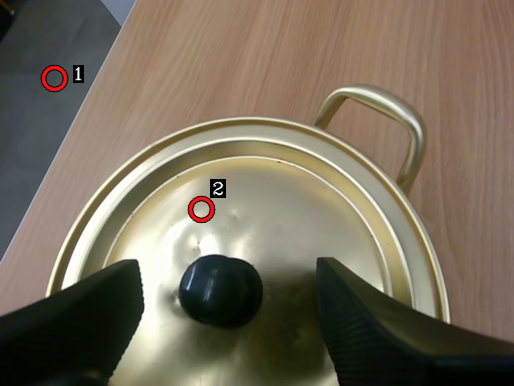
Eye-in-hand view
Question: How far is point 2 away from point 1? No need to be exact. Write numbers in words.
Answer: sixty-seven inches

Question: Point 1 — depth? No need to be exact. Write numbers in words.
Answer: fifty-seven inches

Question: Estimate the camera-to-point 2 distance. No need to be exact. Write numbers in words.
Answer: six inches

